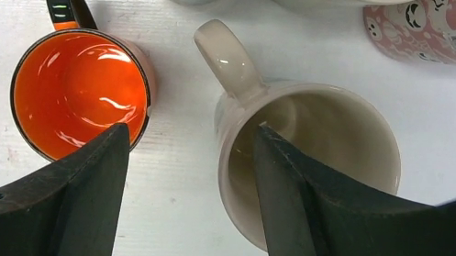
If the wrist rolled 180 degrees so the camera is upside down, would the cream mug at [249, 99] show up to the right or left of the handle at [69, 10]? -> left
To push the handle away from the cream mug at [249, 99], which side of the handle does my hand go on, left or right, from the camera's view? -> right
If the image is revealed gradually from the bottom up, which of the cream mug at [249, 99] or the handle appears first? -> the cream mug
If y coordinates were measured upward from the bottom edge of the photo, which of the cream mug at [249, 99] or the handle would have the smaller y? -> the cream mug
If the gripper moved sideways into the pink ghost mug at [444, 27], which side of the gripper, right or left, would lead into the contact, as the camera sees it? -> right
